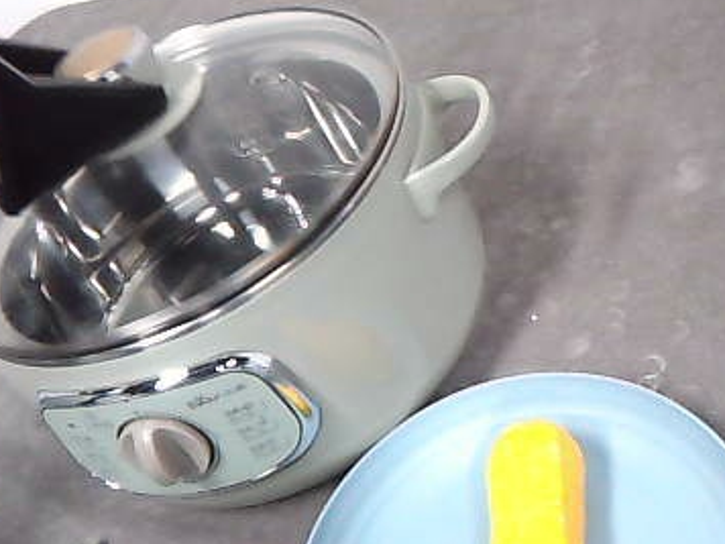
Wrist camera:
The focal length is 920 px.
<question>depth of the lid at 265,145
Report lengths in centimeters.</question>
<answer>53.0 cm</answer>
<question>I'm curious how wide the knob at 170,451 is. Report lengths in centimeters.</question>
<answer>4.0 cm</answer>
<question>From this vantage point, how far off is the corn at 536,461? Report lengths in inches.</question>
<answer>15.1 in</answer>
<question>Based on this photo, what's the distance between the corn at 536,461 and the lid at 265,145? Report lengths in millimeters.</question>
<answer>266 mm</answer>
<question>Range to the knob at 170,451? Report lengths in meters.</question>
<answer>0.391 m</answer>
